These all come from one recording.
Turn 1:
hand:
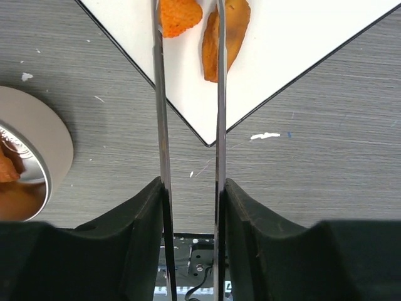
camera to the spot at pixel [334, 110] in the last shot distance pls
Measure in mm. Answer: 251
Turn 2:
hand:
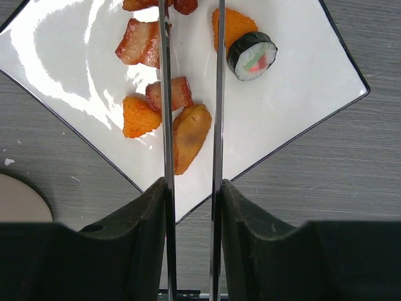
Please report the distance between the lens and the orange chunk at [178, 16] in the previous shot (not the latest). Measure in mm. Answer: 180
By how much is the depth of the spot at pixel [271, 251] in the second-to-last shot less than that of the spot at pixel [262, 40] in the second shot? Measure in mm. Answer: 118
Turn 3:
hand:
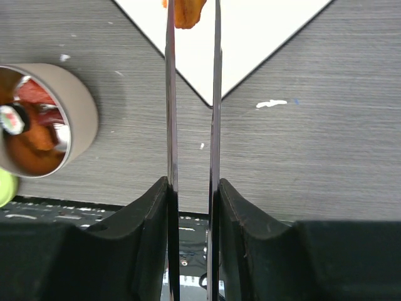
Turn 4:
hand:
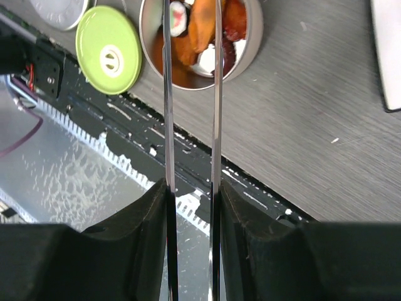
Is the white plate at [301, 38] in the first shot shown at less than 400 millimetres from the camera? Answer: yes
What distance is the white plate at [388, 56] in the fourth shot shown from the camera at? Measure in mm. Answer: 209
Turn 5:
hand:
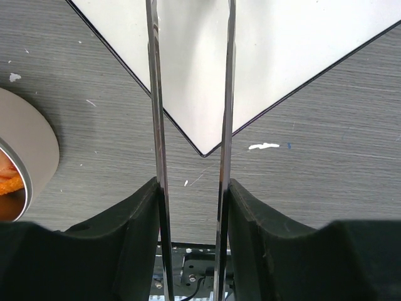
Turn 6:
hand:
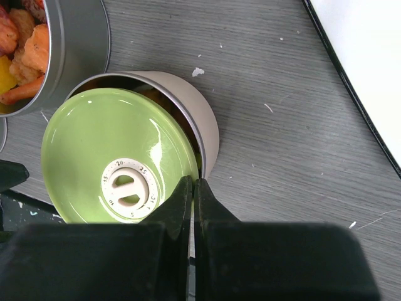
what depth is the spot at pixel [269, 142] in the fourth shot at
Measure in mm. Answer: 301
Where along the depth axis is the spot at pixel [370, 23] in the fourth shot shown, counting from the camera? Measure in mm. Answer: 221
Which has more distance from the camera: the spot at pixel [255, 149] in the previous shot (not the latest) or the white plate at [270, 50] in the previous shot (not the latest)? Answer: spot at pixel [255, 149] in the previous shot (not the latest)
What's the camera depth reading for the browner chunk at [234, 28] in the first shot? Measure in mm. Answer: 186
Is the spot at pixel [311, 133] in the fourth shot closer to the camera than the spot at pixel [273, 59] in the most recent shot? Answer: no
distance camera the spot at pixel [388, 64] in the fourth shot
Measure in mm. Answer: 210
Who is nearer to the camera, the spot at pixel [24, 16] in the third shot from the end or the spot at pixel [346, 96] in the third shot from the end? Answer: spot at pixel [346, 96] in the third shot from the end
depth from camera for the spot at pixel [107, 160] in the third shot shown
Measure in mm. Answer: 316
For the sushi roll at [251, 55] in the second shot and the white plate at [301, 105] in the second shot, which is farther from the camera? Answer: white plate
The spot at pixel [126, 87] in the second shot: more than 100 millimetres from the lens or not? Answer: yes
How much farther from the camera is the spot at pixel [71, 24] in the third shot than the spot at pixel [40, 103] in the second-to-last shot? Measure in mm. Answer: 39
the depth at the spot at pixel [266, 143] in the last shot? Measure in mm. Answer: 207
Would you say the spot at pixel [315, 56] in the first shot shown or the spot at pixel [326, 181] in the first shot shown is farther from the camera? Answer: spot at pixel [326, 181] in the first shot shown
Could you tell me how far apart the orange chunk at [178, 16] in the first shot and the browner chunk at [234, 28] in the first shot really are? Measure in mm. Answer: 43
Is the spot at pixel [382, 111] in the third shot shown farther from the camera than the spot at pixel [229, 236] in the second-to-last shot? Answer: yes
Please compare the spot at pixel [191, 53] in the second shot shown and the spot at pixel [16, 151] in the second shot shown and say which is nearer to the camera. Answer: spot at pixel [191, 53] in the second shot shown
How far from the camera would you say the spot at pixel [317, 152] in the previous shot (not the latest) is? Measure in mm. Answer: 256
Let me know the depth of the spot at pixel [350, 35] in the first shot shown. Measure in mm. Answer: 199
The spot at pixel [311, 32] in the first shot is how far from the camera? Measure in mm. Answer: 199
